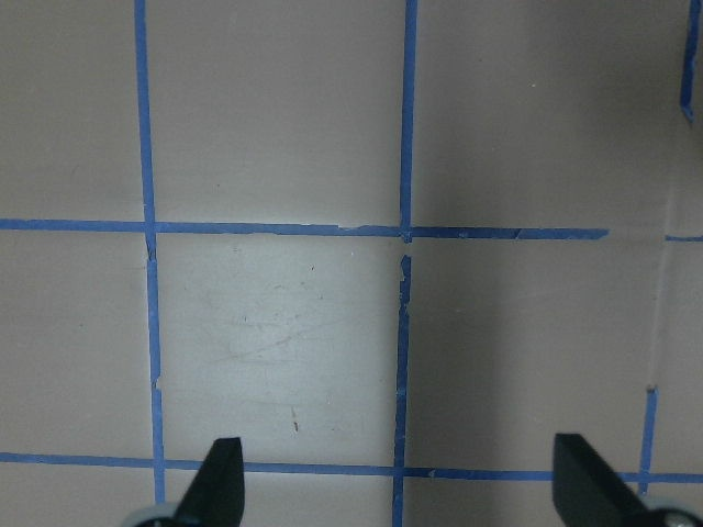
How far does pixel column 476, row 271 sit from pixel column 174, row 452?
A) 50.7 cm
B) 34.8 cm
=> B
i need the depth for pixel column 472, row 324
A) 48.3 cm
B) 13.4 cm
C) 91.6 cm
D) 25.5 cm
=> A
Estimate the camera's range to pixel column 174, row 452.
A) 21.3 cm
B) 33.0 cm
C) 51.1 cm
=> C
